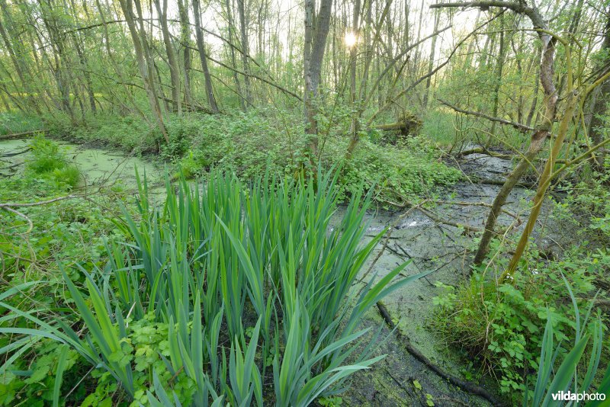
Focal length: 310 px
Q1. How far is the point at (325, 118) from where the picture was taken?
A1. about 3.86 m

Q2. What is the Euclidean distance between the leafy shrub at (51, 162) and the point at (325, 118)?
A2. about 3.76 m

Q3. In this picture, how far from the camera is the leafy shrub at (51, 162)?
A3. about 4.25 m

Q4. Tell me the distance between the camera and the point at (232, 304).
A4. about 1.72 m

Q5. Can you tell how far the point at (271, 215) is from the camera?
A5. about 1.91 m

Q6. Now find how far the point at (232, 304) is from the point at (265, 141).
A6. about 3.16 m

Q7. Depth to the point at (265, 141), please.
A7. about 4.52 m

